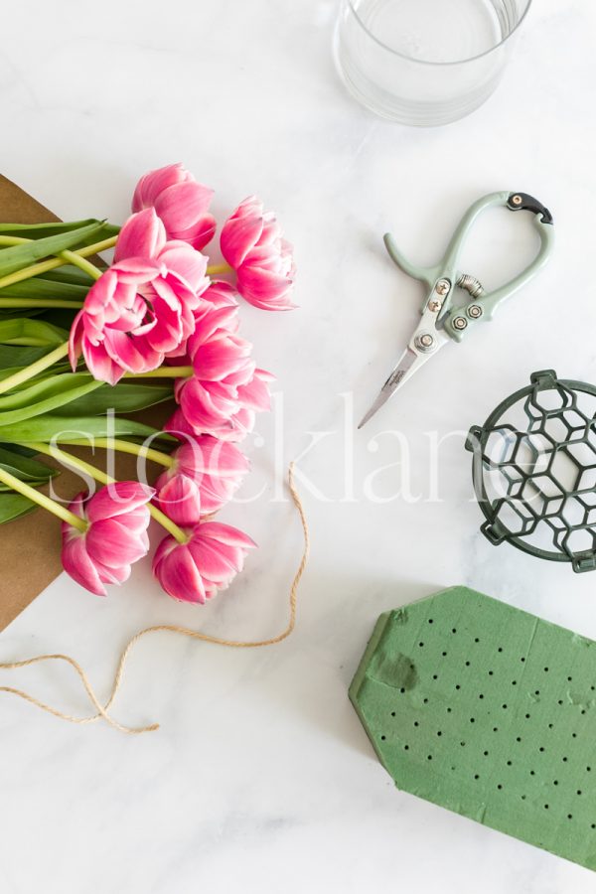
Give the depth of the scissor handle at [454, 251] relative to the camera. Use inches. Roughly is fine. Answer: Around 33in
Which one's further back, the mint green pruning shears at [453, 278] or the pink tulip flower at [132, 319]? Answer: The mint green pruning shears
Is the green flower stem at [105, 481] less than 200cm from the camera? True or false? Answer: True
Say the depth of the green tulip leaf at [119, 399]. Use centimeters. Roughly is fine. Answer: Around 78cm
